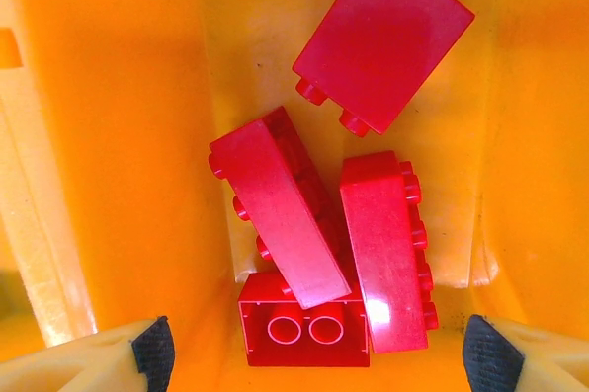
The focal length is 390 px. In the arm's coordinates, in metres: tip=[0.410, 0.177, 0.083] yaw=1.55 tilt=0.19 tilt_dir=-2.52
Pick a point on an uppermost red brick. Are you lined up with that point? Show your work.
Uppermost red brick: pixel (384, 38)
Going straight down, the gripper lands at: (329, 267)
Error right in the picture ≈ 0.016 m
Error up in the picture ≈ 0.069 m
Picture right, in the arm's axes = (cos(yaw), sin(yaw)) = (cos(1.55), sin(1.55)) = (0.021, 1.000)
Picture up, in the arm's axes = (-sin(yaw), cos(yaw)) = (-1.000, 0.021)
Move = error right × picture right + error up × picture up = 0.016 × (0.021, 1.000) + 0.069 × (-1.000, 0.021) = (-0.069, 0.017) m
New position = tip + move = (0.410, 0.177) + (-0.069, 0.017) = (0.341, 0.194) m
Distance to move = √((-0.069)² + 0.017²) = 0.071 m
Lined up (within 0.02 m)? 0.071 ≥ 0.02, so no
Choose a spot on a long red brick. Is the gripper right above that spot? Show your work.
Long red brick: pixel (282, 216)
Going straight down, the gripper lands at: (329, 267)
Error right in the picture ≈ -0.014 m
Error up in the picture ≈ 0.018 m
Picture right, in the arm's axes = (cos(yaw), sin(yaw)) = (cos(1.55), sin(1.55)) = (0.021, 1.000)
Picture up, in the arm's axes = (-sin(yaw), cos(yaw)) = (-1.000, 0.021)
Move = error right × picture right + error up × picture up = -0.014 × (0.021, 1.000) + 0.018 × (-1.000, 0.021) = (-0.018, -0.014) m
New position = tip + move = (0.410, 0.177) + (-0.018, -0.014) = (0.392, 0.163) m
Distance to move = √((-0.018)² + (-0.014)²) = 0.023 m
Lined up (within 0.02 m)? 0.023 ≥ 0.02, so no
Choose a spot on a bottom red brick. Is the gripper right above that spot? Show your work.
Bottom red brick: pixel (296, 334)
Going straight down, the gripper lands at: (329, 267)
Error right in the picture ≈ -0.012 m
Error up in the picture ≈ -0.034 m
Picture right, in the arm's axes = (cos(yaw), sin(yaw)) = (cos(1.55), sin(1.55)) = (0.021, 1.000)
Picture up, in the arm's axes = (-sin(yaw), cos(yaw)) = (-1.000, 0.021)
Move = error right × picture right + error up × picture up = -0.012 × (0.021, 1.000) + (-0.034) × (-1.000, 0.021) = (0.034, -0.013) m
New position = tip + move = (0.410, 0.177) + (0.034, -0.013) = (0.444, 0.164) m
Distance to move = √(0.034² + (-0.013)²) = 0.036 m
Lined up (within 0.02 m)? 0.036 ≥ 0.02, so no
